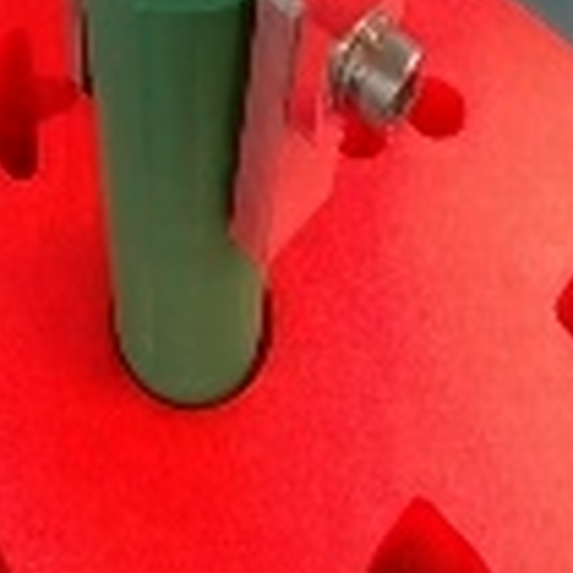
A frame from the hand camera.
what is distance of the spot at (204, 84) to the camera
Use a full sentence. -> The spot at (204, 84) lies at roughly 0.120 m from the camera.
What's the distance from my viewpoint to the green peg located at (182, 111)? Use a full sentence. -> The green peg located at (182, 111) is at a depth of 0.122 m.
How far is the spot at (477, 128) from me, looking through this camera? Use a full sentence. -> From where the picture was taken, the spot at (477, 128) is about 0.219 m away.
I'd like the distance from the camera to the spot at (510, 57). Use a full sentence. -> The distance between the lens and the spot at (510, 57) is 0.229 m.
